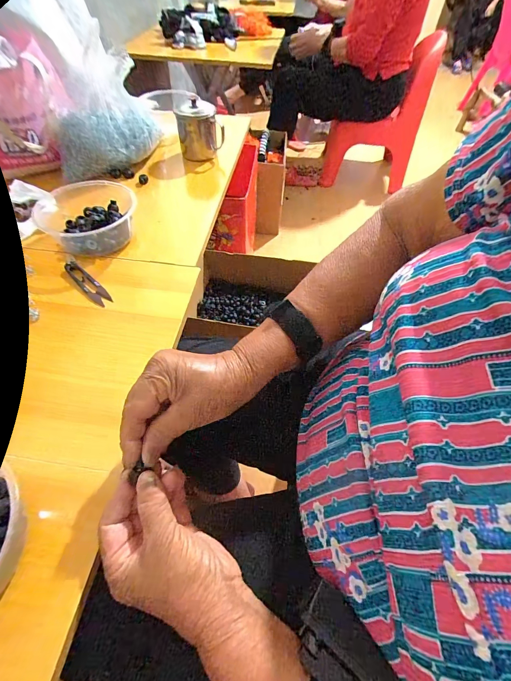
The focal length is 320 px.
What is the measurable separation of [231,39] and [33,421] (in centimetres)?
154.7

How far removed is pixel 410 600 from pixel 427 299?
15.3cm

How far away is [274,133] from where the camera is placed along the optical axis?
1.21 m

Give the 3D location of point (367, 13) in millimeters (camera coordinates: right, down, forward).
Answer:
(366, -1064, 1030)

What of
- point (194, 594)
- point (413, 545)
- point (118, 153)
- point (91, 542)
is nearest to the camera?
point (413, 545)

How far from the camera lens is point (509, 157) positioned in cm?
17.5

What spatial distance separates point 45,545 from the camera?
26.7 cm

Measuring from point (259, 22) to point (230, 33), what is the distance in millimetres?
188

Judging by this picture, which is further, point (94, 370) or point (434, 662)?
point (94, 370)

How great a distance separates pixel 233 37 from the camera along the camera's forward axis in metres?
1.25

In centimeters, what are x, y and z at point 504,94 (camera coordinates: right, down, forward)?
(133.8, -132.4, 170.0)

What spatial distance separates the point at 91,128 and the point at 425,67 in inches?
55.75

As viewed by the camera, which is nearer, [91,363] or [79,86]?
[91,363]

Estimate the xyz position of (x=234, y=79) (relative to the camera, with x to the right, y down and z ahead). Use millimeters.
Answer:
(-119, -1504, 1826)

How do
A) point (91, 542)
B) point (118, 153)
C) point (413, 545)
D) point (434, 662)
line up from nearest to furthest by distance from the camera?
point (434, 662) < point (413, 545) < point (91, 542) < point (118, 153)

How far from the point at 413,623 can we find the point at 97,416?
0.31 metres

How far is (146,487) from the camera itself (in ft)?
0.84

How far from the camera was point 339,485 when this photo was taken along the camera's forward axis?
9.10 inches

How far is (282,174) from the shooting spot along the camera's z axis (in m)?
1.22

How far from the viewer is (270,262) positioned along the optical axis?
2.964 ft

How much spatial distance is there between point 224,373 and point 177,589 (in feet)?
0.51

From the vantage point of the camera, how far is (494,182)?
0.18 m
